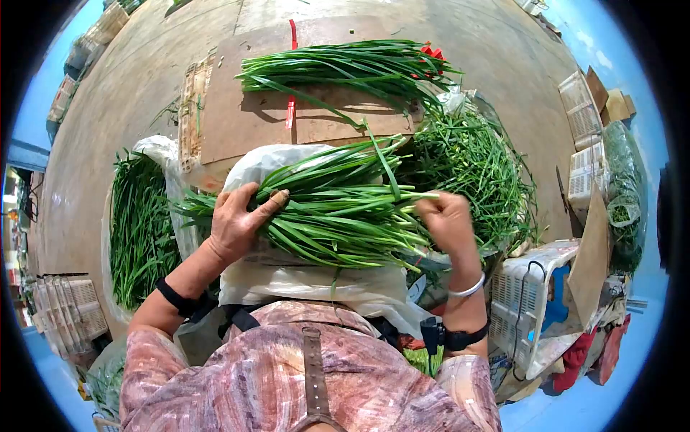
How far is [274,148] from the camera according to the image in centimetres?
34.8

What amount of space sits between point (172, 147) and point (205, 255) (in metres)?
0.40

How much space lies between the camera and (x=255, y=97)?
406 mm

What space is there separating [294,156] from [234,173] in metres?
0.11

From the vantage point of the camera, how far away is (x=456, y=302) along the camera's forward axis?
28.7 centimetres

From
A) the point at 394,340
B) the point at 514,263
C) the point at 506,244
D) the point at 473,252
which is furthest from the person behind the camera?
the point at 514,263

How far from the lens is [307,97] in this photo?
395 millimetres

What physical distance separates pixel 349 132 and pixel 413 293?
0.64 m

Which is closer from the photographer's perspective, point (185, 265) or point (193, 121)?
point (185, 265)

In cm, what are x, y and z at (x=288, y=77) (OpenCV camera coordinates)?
(-10.3, -29.1, 38.1)

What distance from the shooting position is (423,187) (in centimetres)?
54.6

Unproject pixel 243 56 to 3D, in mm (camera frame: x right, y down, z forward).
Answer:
(-244, -410, 410)

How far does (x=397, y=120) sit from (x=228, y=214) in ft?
1.17

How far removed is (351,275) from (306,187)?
154 mm

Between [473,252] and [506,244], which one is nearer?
[473,252]

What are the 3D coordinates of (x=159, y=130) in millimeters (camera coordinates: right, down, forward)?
(-942, -463, 800)

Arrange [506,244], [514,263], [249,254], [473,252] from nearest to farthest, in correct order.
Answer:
1. [473,252]
2. [249,254]
3. [506,244]
4. [514,263]

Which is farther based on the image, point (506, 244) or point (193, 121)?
point (506, 244)

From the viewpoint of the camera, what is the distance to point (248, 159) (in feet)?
1.14

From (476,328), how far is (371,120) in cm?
41.6

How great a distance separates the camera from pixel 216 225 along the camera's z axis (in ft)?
0.98

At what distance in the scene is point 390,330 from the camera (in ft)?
1.25

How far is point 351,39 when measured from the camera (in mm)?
416
